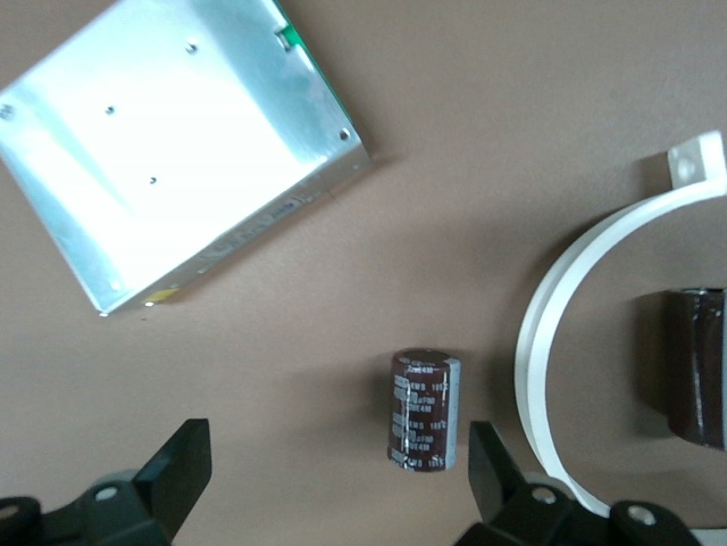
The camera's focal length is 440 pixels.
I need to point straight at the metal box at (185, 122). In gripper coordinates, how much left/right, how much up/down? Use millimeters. 61 mm left; 122 mm up
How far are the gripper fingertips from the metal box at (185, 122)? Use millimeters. about 138 mm
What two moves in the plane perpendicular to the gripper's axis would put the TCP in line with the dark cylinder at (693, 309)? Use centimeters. 14.1 cm right; 4.8 cm up
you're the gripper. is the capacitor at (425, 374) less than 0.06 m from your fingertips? yes
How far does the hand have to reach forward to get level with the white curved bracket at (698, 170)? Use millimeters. about 16 mm
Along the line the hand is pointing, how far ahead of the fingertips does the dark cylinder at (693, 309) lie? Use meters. about 0.015 m
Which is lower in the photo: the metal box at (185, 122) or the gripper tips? the gripper tips
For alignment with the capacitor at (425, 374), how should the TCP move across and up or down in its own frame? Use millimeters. 34 mm right; 21 mm up
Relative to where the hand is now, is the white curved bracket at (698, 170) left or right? right
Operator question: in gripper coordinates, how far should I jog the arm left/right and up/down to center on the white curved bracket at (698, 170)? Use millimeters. 140 mm right; 103 mm up
